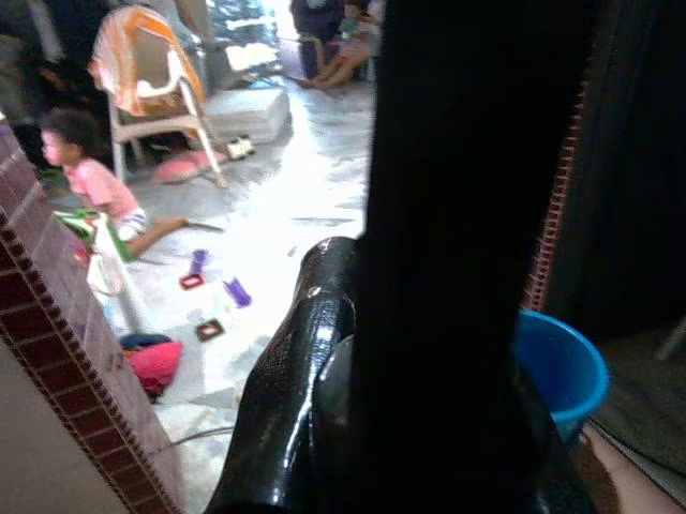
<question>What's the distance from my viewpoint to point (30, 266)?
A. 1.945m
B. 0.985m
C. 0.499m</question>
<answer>C. 0.499m</answer>
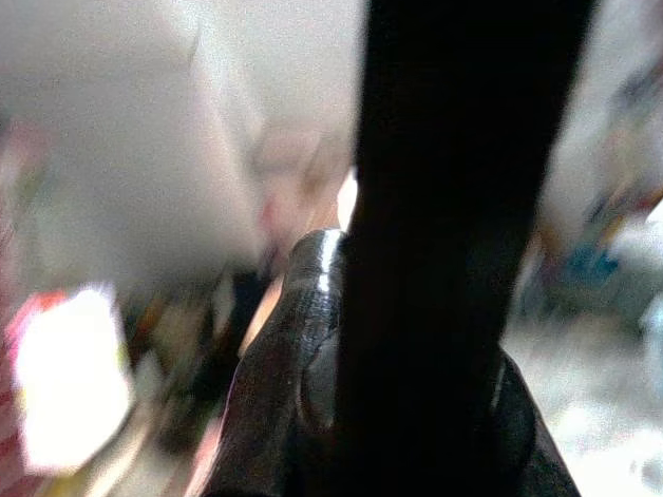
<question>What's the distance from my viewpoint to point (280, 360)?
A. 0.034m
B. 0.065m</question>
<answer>B. 0.065m</answer>
